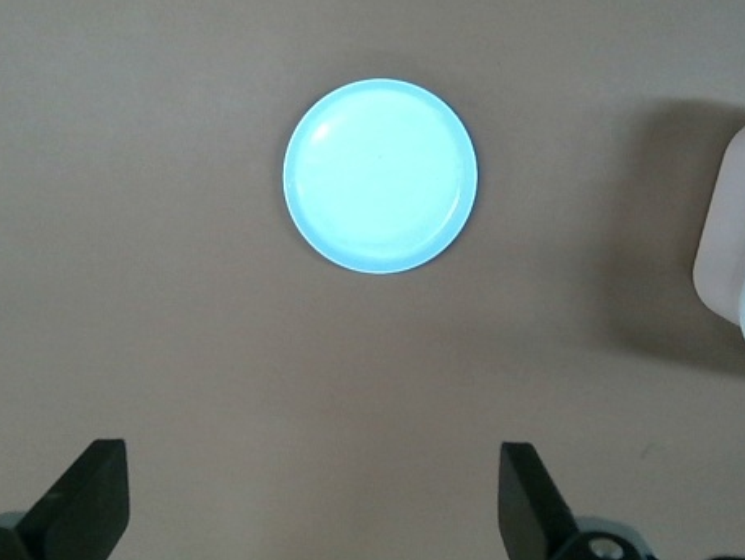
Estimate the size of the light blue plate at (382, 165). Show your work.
Actual size ≈ 18.6 cm
Edges: (311, 245), (448, 107)
Apparent size = √((448 - 311)² + (245 - 107)²) = 194 px
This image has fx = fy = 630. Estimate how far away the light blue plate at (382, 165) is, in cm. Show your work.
Depth = focal length · actual size / apparent size = 630 · 18.6 / 194 = 60.4 cm
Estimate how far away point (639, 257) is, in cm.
62.5
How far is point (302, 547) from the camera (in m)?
0.674
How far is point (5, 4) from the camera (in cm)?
61.3
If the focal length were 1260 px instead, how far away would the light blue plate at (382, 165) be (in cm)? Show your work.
Depth = focal length · actual size / apparent size = 1260 · 18.6 / 194 = 120.8 cm
